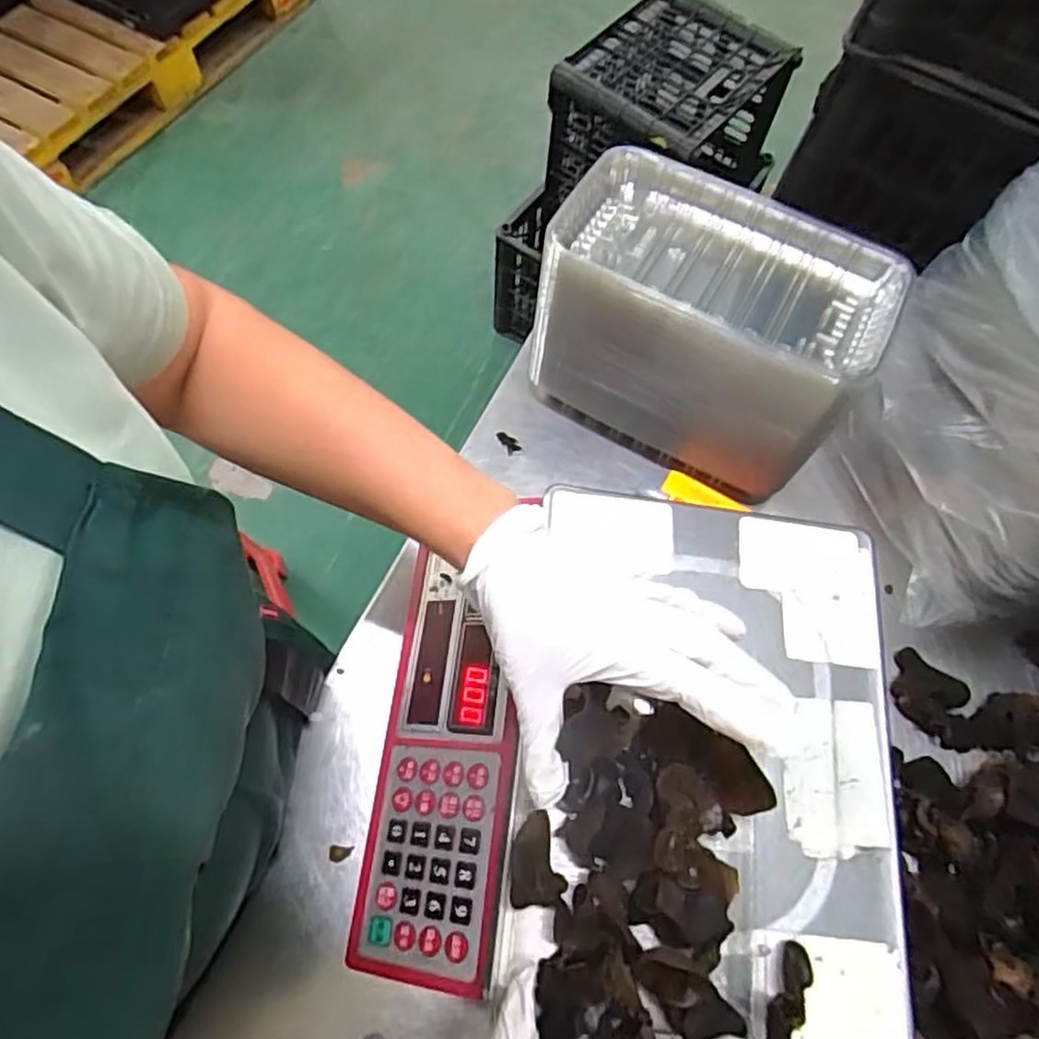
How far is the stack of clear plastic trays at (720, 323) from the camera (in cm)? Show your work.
Edges: (548, 225), (864, 381)
Real span ~ 28.3 cm
Span in pixels = sqrt((864 - 548)**2 + (381 - 225)**2) = 352 px
Focal length ~ 700 px
Depth = focal length * real span / span in pixels = 700 * 28.3 / 352 = 56.3 cm
